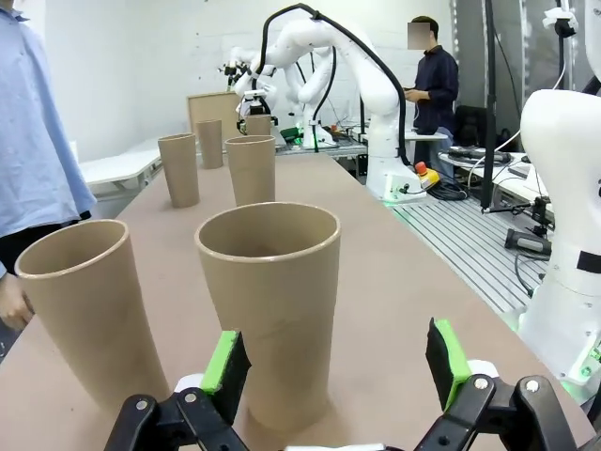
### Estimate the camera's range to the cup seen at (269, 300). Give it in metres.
It's 0.171 m away.

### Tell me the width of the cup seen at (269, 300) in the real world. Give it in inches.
Close to 2.8 in.

